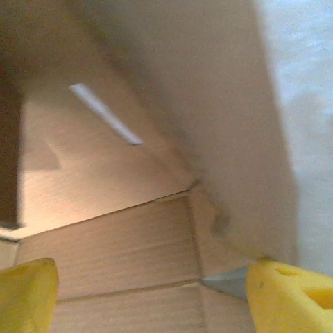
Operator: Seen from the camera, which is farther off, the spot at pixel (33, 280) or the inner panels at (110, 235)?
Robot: The inner panels at (110, 235)
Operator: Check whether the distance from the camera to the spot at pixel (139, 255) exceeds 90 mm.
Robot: Yep
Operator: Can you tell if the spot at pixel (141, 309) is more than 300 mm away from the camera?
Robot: Nope
